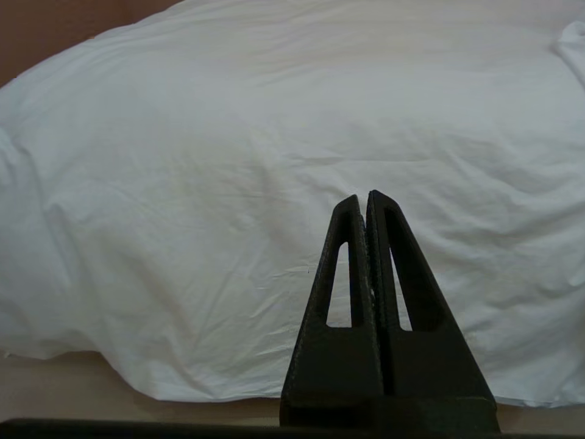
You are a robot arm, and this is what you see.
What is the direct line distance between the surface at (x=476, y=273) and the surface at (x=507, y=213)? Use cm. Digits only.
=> 9.4
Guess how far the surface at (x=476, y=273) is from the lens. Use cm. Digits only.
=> 53.4
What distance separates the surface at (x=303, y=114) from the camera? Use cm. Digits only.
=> 52.5
